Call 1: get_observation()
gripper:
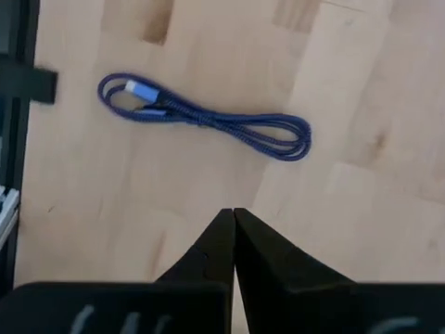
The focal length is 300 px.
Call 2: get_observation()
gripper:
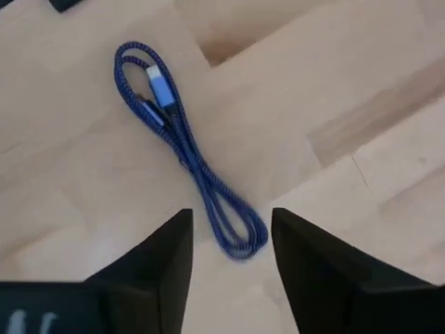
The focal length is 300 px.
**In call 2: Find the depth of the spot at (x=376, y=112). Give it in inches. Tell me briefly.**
8.1 inches from the camera.

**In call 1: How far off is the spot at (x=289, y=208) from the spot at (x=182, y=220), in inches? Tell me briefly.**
3.4 inches or so.

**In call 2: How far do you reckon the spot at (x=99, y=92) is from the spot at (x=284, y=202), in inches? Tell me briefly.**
Straight line: 5.4 inches.

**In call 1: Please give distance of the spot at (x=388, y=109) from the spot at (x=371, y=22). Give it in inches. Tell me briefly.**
Roughly 2.3 inches.

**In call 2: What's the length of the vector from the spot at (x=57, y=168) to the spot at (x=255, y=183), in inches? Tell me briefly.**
approx 5.0 inches

